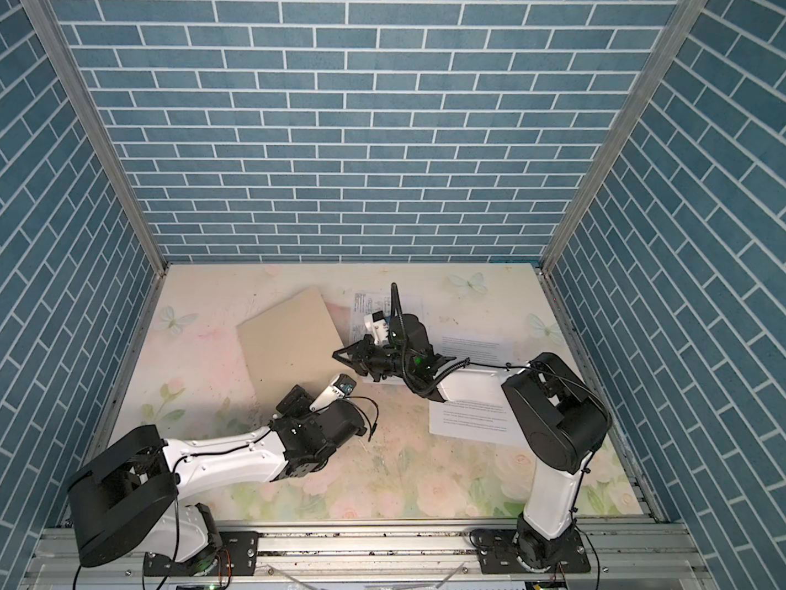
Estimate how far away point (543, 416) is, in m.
0.508
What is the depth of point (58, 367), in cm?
81.9
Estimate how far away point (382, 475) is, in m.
0.848
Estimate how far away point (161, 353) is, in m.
1.043
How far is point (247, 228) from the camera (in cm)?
118.1
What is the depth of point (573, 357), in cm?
104.4
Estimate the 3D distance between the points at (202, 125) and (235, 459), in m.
0.768
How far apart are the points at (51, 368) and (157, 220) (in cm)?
50.7
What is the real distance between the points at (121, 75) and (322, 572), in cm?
106.8
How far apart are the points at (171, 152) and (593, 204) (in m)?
1.092
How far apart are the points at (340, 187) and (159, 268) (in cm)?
61.8
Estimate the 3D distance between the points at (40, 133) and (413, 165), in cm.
79.9
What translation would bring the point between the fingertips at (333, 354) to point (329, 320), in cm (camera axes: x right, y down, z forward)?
-1.2, -7.4, 7.9
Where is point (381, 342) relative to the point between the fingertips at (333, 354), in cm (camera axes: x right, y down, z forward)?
10.2, -3.2, -3.4
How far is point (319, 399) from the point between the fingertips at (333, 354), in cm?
15.7
